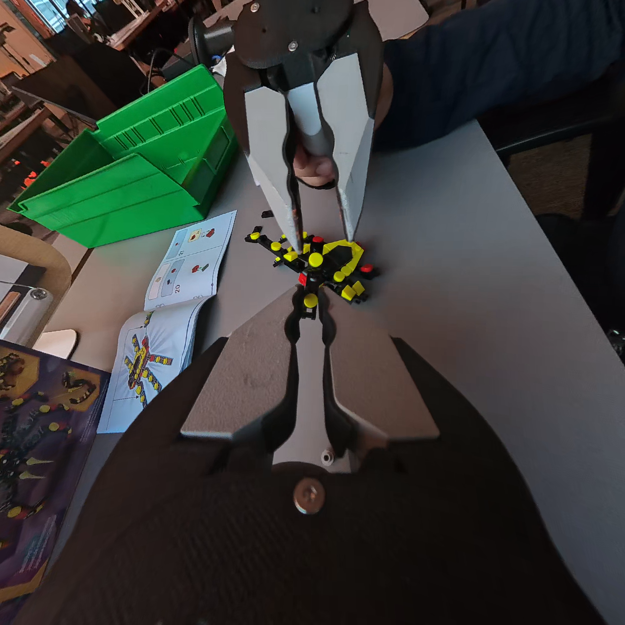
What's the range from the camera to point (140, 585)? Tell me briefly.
The camera is separated from point (140, 585) by 4.0cm.
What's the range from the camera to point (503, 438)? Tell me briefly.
The camera is separated from point (503, 438) by 13.4cm.
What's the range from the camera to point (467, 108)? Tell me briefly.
The camera is separated from point (467, 108) by 25.4cm.
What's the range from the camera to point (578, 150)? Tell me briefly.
The camera is separated from point (578, 150) by 102.2cm.
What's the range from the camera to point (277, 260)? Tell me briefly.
The camera is separated from point (277, 260) by 24.8cm.
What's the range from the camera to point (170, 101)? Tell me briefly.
The camera is separated from point (170, 101) by 40.8cm.
